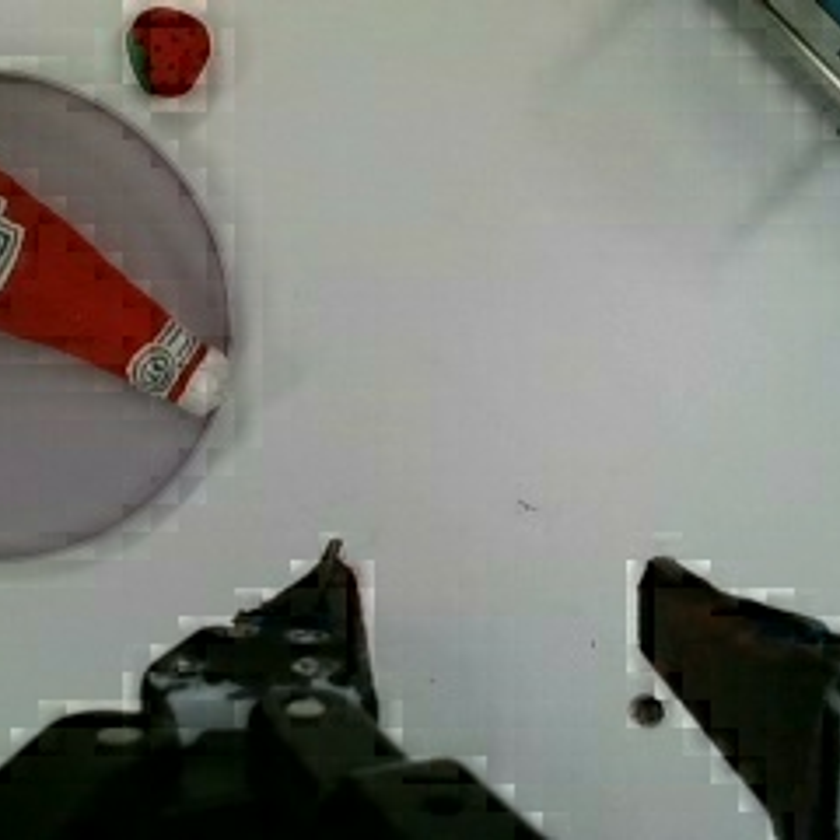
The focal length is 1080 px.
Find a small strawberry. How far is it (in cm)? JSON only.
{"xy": [187, 47], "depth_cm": 58.1}
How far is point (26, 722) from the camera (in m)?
0.574
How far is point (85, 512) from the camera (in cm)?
56.5
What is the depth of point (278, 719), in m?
0.106
